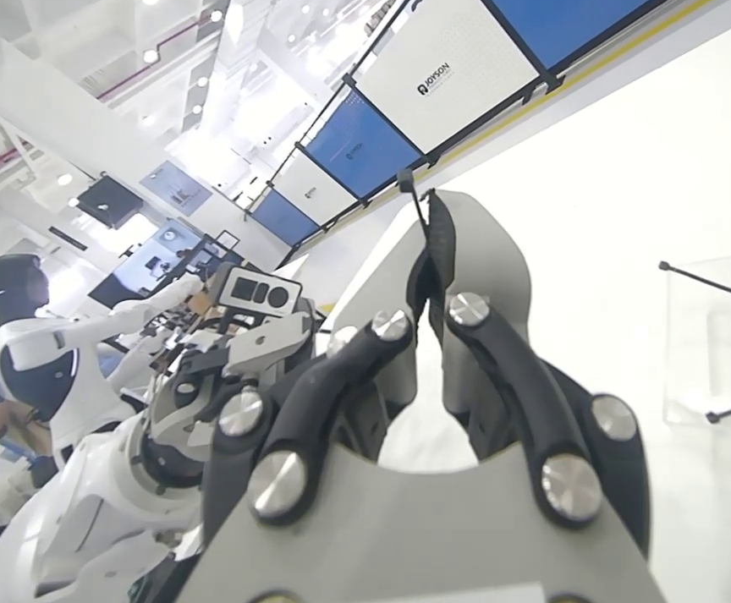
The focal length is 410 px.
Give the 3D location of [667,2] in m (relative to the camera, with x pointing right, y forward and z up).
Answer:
(1.546, 1.439, 1.523)

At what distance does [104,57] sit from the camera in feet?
20.425

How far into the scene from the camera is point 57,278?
6804 mm

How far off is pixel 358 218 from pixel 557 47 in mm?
2414

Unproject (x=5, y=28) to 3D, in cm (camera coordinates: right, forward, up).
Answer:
(-481.9, 540.6, 374.5)

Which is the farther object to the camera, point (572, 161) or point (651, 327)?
point (572, 161)

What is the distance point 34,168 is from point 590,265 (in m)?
8.506

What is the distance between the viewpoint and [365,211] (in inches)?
154.30

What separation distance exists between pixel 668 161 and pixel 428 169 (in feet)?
9.874

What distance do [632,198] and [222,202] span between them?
6.122 m

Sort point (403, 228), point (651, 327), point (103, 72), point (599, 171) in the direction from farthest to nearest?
1. point (103, 72)
2. point (403, 228)
3. point (599, 171)
4. point (651, 327)

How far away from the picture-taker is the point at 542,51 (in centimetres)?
194.9

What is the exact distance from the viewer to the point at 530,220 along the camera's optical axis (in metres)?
0.418

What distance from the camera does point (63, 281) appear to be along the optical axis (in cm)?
680.1

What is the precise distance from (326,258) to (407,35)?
2176 millimetres

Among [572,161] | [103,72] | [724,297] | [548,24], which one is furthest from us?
[103,72]

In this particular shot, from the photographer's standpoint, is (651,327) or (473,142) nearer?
(651,327)

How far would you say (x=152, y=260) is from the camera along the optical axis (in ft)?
18.234

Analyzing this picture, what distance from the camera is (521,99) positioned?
7.556ft

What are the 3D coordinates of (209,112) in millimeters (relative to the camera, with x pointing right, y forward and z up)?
(-2642, 6587, 3322)

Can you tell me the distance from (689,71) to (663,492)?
1.371ft

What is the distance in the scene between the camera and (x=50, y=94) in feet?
16.979

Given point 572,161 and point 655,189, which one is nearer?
point 655,189
